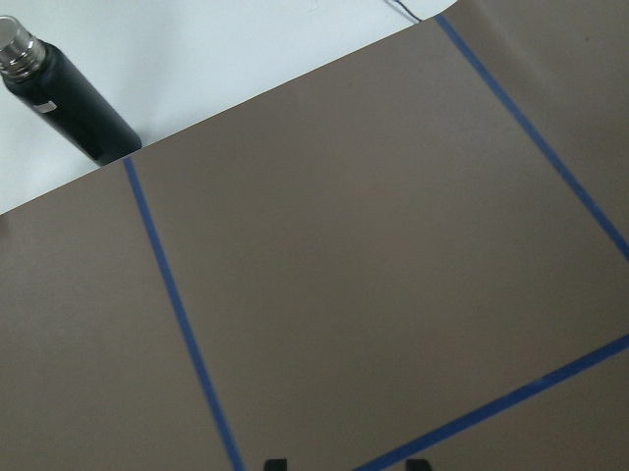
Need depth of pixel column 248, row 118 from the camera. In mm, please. Roughly 516 mm.
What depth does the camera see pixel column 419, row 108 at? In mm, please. Roughly 492 mm.
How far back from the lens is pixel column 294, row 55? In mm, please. Roughly 659 mm.
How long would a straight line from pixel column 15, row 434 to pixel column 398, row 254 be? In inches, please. Roughly 15.8 in.
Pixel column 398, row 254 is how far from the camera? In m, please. Roughly 0.439 m.
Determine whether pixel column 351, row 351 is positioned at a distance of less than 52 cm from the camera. Yep.
